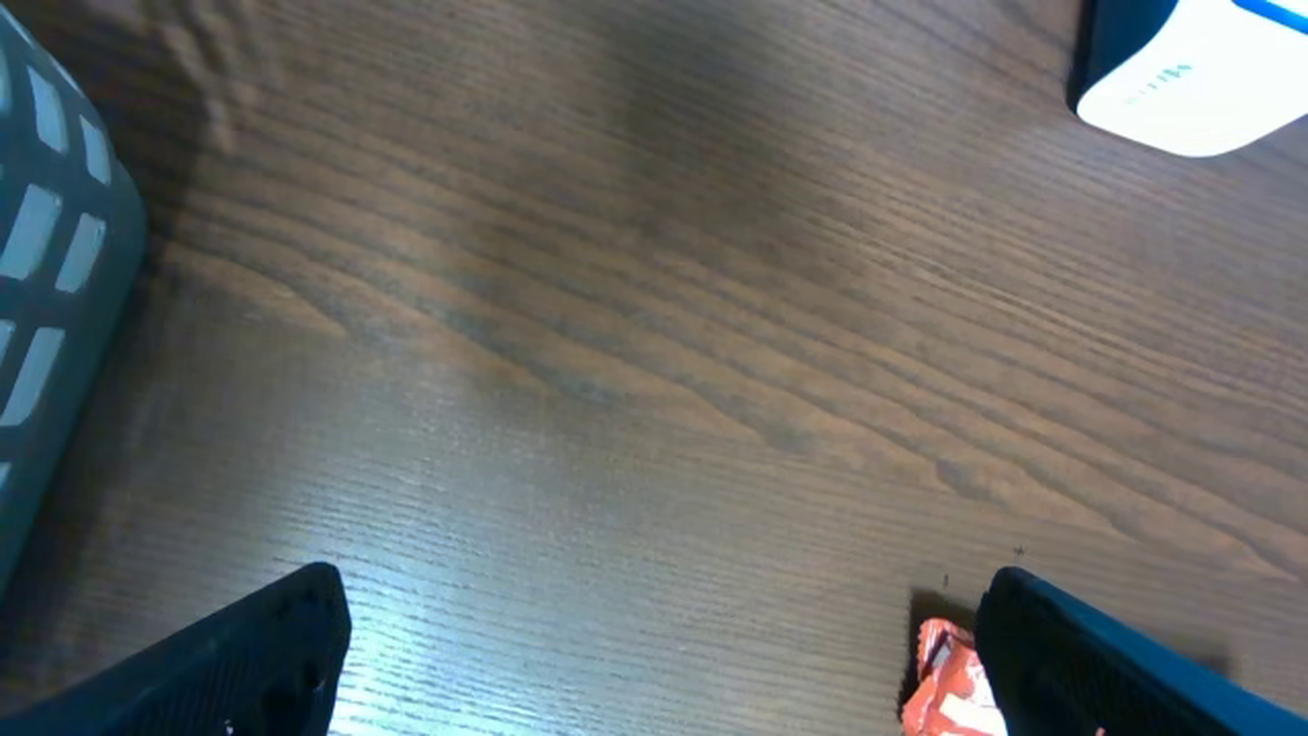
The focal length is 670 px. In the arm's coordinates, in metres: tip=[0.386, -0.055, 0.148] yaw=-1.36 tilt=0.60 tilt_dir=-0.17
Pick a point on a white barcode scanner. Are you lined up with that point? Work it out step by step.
White barcode scanner: pixel (1192, 64)
Where the gripper would land if lowered vertically: (553, 497)
Error right in the image ≈ 0.249 m
Error up in the image ≈ 0.177 m
Image right, in the arm's axes = (cos(yaw), sin(yaw)) = (cos(-1.36), sin(-1.36)) = (0.209, -0.978)
Image up, in the arm's axes = (-sin(yaw), cos(yaw)) = (0.978, 0.209)
Move = error right × image right + error up × image up = 0.249 × (0.209, -0.978) + 0.177 × (0.978, 0.209) = (0.225, -0.207) m
New position = tip + move = (0.386, -0.055) + (0.225, -0.207) = (0.611, -0.262) m
Distance to move = √(0.225² + (-0.207)²) = 0.306 m
Lined up (within 0.02 m)? 0.306 ≥ 0.02, so no
